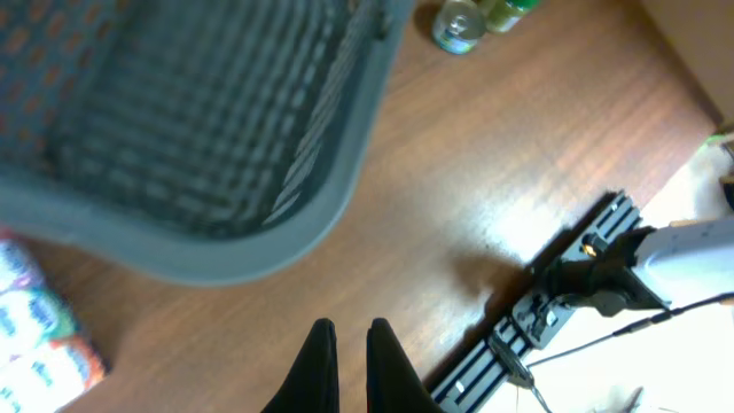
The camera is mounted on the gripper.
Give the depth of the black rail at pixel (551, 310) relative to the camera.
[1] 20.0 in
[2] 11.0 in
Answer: [1] 20.0 in
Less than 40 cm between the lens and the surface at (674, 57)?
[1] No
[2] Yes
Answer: [1] No
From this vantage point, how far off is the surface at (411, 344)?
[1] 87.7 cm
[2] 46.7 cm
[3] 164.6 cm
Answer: [2] 46.7 cm
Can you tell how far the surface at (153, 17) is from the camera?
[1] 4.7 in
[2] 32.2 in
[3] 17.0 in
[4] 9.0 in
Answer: [3] 17.0 in
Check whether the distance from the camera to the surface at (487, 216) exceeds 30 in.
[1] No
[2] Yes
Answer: [1] No
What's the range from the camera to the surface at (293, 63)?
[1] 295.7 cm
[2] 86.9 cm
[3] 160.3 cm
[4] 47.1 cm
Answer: [4] 47.1 cm
